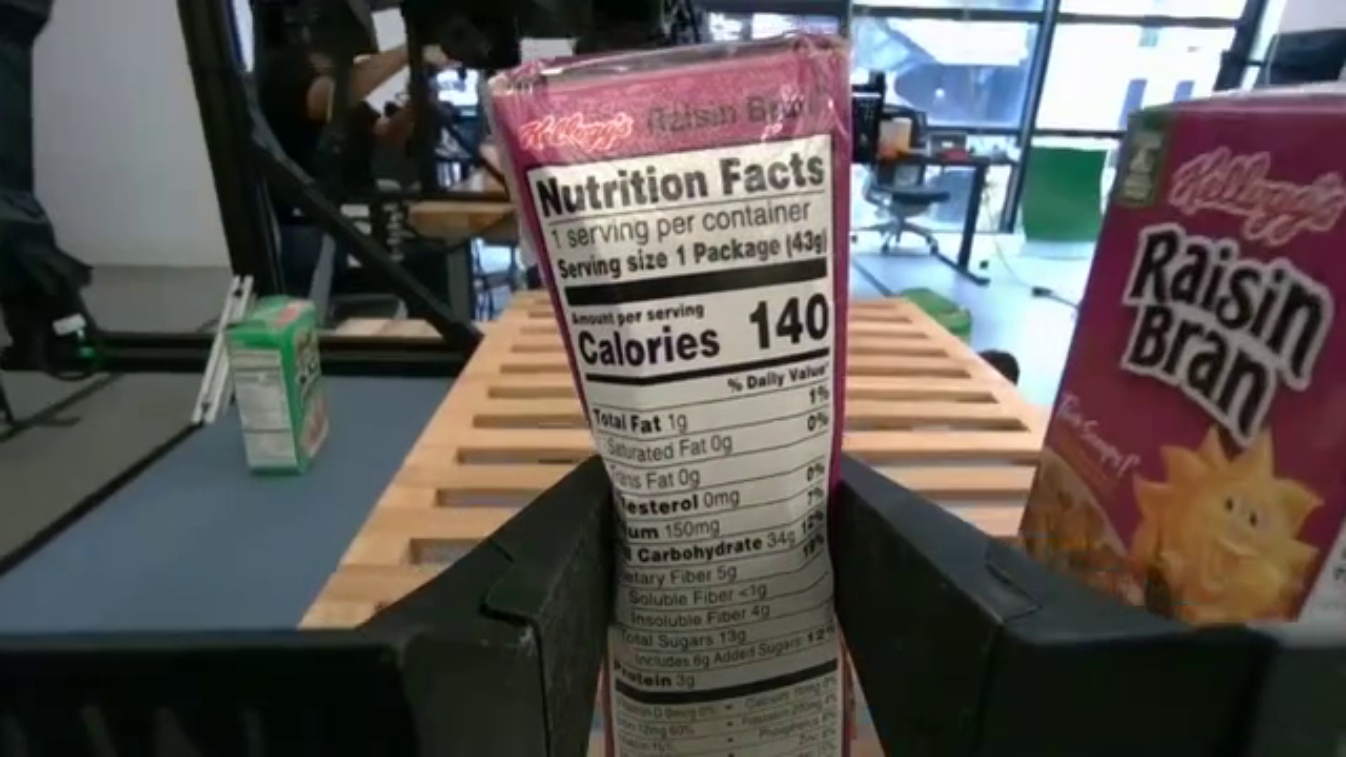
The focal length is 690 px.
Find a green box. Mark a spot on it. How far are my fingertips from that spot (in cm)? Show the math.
Where the fingertips would meet: at (734, 491), depth ≈ 10.9 cm
Green box: at (274, 337), depth ≈ 49.6 cm
Ahead = object depth − fingertip depth = 49.6 − 10.9 = 38.7 cm
Right of the fingertips ≈ -29.7 cm
Down from the fingertips ≈ -4.6 cm
Distance = √(ahead² + right² + down²) = √(38.7² + (-29.7)² + (-4.6)²) = 49.0 cm
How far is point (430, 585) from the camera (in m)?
0.065
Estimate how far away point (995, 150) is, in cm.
451.5
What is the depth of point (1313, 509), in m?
0.094
